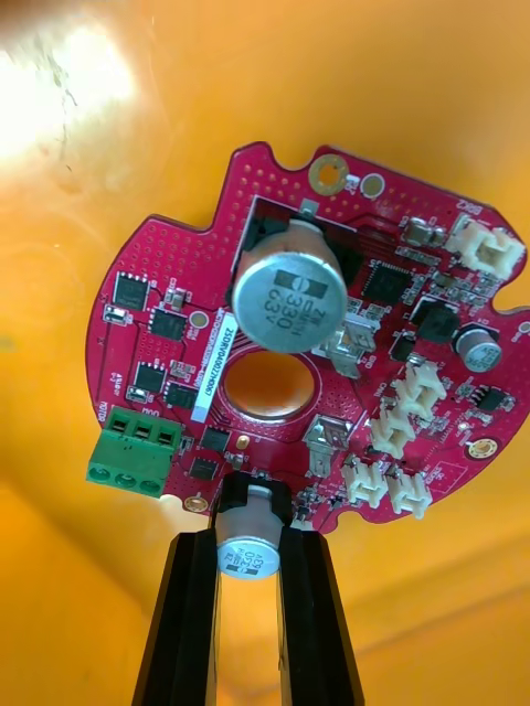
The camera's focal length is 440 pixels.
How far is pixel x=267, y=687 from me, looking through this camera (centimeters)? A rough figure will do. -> 20 cm
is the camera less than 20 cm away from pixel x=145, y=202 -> yes
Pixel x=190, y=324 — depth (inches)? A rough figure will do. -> 4 in
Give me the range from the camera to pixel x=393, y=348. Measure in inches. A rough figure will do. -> 4 in
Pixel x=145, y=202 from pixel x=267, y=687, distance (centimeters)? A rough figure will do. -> 22 cm
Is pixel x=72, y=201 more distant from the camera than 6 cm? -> yes
